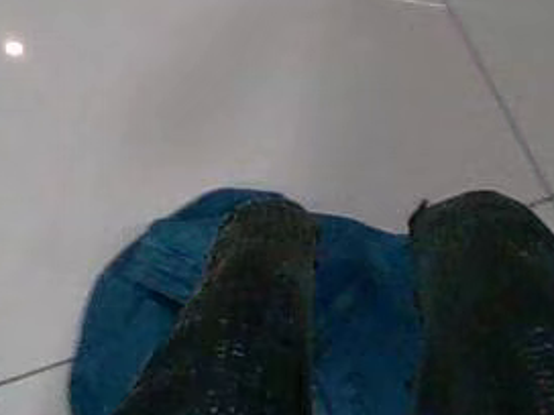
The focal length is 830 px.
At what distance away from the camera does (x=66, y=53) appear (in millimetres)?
950

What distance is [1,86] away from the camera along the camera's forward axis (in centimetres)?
94.4

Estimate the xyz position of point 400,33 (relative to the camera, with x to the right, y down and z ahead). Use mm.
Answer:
(137, -192, 899)

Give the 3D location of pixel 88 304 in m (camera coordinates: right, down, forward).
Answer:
(-0.178, 0.091, 0.797)

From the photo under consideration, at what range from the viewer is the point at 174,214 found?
0.807 m

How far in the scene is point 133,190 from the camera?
865mm

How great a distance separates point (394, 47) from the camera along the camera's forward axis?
89.3cm

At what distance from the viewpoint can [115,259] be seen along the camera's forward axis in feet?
2.720

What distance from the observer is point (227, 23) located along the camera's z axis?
93.5 centimetres

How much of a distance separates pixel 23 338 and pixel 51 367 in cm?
4.4

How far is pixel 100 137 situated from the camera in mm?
896

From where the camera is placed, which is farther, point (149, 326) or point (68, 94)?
point (68, 94)

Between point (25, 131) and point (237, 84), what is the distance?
0.239 meters

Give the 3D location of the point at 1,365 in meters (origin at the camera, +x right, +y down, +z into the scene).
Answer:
(-0.263, 0.150, 0.807)

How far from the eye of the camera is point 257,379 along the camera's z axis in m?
0.067

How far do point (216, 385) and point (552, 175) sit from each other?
79.6 cm

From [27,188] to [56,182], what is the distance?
3.1 centimetres

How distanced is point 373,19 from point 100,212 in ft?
1.197

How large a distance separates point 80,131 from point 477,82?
43.2 centimetres
